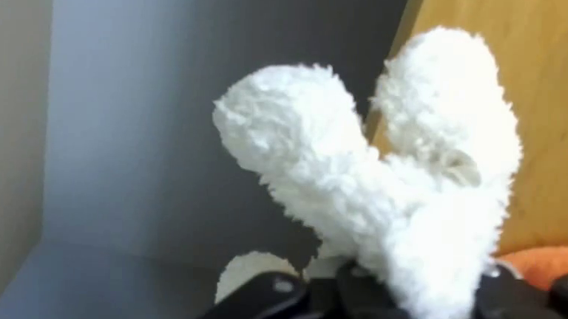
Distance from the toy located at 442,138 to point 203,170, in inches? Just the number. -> 16.6
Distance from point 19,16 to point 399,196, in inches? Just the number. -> 14.9
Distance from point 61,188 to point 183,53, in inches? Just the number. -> 7.3
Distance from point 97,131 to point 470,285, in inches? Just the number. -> 17.6
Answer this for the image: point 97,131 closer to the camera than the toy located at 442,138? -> no
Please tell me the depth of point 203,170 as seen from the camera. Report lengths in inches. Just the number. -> 20.9
